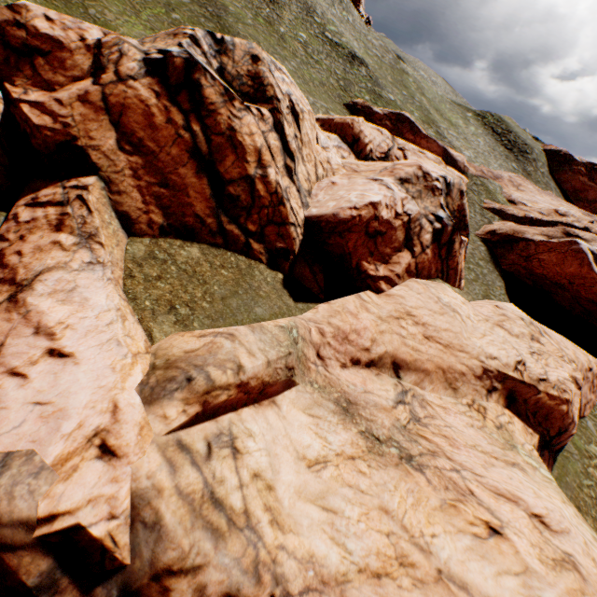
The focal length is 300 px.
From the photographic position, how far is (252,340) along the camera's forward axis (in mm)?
11625

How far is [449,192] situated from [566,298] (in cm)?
1803

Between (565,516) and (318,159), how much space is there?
21729 millimetres

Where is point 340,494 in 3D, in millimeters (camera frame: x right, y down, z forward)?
(1326, 6136, 9328)

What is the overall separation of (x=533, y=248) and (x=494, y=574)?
29.6 meters

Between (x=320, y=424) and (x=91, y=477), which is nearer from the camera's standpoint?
(x=91, y=477)

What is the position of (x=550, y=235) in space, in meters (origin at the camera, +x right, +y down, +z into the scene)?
(24.57, -6.13, 29.06)

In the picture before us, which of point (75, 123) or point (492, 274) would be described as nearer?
point (75, 123)

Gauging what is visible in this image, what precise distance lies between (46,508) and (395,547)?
877cm

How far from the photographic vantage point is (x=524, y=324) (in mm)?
20016

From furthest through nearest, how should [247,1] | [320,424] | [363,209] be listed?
[247,1]
[363,209]
[320,424]

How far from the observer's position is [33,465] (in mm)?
6926

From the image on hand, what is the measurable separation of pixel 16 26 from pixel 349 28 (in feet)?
181

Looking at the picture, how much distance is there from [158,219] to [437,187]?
18.0 metres

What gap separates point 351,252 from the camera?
17609 mm

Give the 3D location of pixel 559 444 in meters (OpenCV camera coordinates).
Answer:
(14.83, 8.31, 16.98)

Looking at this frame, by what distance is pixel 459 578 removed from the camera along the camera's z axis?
7.64 m

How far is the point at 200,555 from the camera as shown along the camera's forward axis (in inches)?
279

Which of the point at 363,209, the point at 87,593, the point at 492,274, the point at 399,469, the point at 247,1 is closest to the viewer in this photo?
the point at 87,593

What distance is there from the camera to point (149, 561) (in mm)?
6727

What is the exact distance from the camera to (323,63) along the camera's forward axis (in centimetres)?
3916

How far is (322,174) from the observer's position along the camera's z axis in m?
21.5
